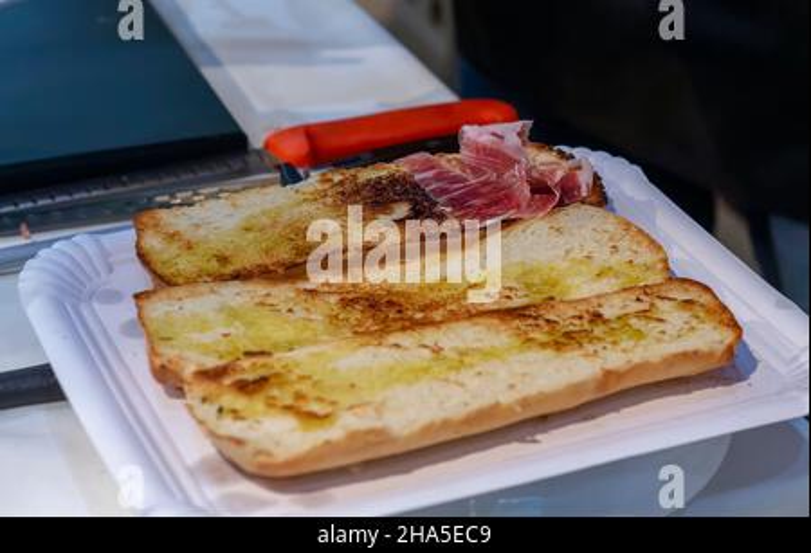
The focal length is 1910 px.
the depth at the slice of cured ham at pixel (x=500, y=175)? 0.856 m
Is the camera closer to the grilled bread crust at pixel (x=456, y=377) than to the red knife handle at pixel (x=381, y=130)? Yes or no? Yes
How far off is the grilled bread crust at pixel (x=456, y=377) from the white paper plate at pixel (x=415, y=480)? 0.047 m
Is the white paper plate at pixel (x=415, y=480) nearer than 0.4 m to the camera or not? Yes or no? No
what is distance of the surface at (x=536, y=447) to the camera 0.717 m
